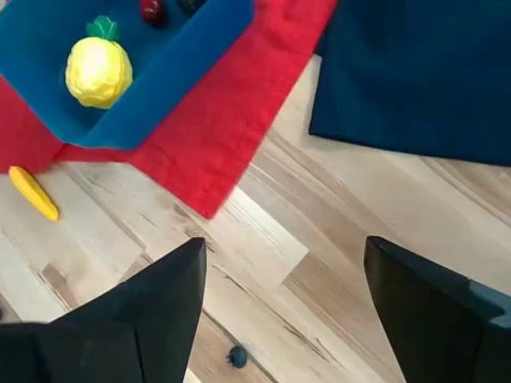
- How far to the side of the end effector does the yellow toy pineapple at pixel (99,67) lie, in inches?
- 5.0 in left
- how far ahead along the gripper direction is the yellow toy pineapple at pixel (99,67)
Measure in inches.
- 6.9 in
- Q: fingertip offset to the navy cloth at pixel (455,78) in gripper frame, in inches?
- 5.0 in right, then 1.8 in up, then 6.2 in forward
- How far should the fingers shift up or down, in the wrist frame, to be in line with the yellow toy pineapple at pixel (99,67), in inches?
- 2.1 in up
